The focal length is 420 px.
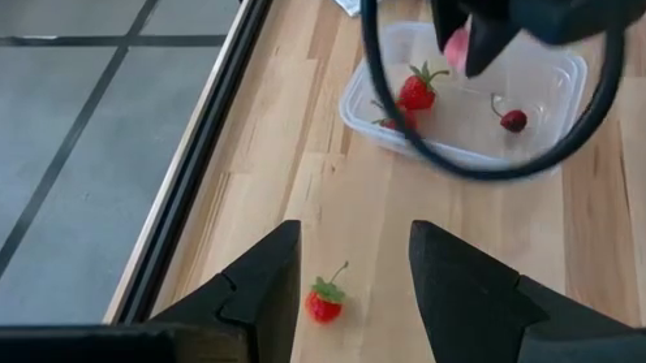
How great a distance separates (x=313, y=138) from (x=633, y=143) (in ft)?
0.87

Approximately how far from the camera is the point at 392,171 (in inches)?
14.51

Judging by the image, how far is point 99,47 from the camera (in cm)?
206.6

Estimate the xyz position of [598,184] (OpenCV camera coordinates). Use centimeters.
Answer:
(21.1, 0.2, 32.0)

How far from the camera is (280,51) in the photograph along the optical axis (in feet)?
1.55

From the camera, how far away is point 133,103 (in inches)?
70.96

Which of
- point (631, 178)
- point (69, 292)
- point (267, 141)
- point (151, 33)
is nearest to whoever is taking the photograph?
point (631, 178)

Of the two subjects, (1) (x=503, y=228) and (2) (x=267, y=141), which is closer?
(1) (x=503, y=228)

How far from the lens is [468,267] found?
79 millimetres

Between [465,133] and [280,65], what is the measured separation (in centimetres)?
21.4

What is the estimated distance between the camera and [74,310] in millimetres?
1393

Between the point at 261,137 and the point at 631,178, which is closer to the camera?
the point at 631,178

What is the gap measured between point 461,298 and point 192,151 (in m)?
0.38

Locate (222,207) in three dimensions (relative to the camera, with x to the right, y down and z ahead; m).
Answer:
(-0.094, 0.024, 0.394)

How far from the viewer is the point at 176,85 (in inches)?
70.55

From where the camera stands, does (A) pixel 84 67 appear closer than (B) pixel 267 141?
No

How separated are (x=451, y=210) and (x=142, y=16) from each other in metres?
2.21

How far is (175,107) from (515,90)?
1.58m

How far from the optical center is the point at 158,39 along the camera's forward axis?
198.3 cm

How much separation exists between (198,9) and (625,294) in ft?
6.98

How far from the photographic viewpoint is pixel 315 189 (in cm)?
37.9

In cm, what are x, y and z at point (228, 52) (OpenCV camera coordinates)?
(-10.8, -14.8, 47.9)

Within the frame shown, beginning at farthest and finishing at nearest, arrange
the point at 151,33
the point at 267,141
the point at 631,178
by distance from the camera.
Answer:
the point at 151,33
the point at 267,141
the point at 631,178
